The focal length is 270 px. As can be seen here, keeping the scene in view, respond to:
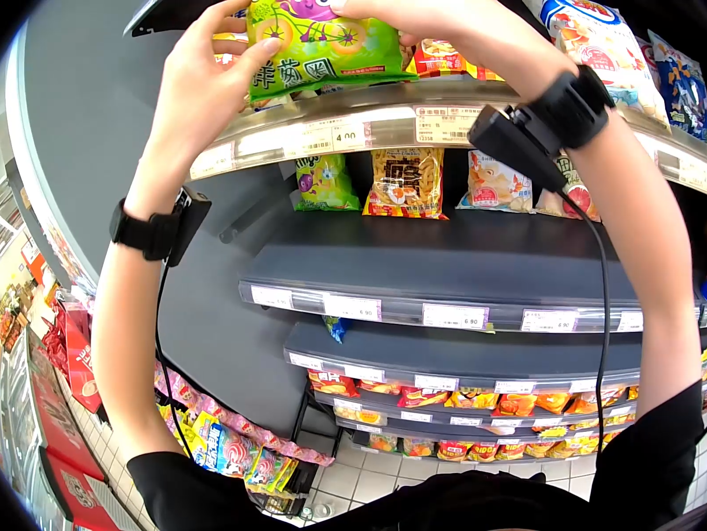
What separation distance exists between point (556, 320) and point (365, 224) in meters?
0.449

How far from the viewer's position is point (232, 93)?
150 millimetres

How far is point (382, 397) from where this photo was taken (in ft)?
2.632

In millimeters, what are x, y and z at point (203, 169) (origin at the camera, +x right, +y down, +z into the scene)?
(-208, -130, 320)

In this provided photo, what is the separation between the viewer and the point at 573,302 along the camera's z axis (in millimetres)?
329

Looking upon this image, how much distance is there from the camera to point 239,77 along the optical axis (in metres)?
0.150

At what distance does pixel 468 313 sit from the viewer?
0.374m

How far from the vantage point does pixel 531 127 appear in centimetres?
11.8

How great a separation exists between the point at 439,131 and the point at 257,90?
179 millimetres

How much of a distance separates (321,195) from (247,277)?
252 millimetres

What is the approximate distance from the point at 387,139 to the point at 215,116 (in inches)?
5.93

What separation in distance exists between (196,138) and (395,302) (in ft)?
1.137

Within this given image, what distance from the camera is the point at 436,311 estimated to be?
390 mm

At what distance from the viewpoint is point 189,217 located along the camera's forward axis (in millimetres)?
205

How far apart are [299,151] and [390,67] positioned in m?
0.129

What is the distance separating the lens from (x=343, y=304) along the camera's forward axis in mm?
445

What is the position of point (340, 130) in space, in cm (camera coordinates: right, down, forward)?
(-1.4, -13.1, 24.3)

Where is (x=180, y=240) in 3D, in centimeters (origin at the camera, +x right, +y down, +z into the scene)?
(-15.5, -2.2, 20.9)
